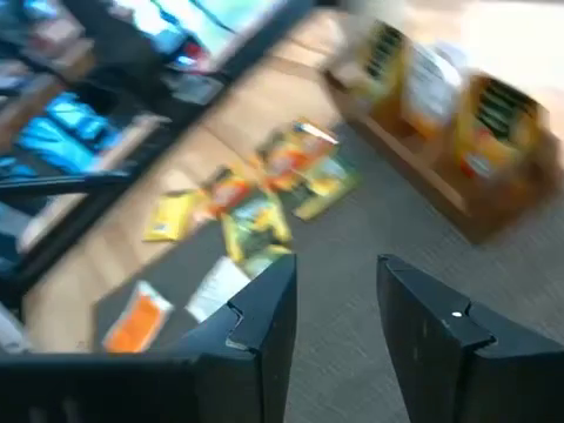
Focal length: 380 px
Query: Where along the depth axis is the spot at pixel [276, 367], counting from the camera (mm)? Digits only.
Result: 72
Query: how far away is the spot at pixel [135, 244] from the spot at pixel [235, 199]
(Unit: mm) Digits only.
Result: 164
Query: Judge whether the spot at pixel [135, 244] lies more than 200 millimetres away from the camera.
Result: Yes
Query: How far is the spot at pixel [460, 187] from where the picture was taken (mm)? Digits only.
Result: 314
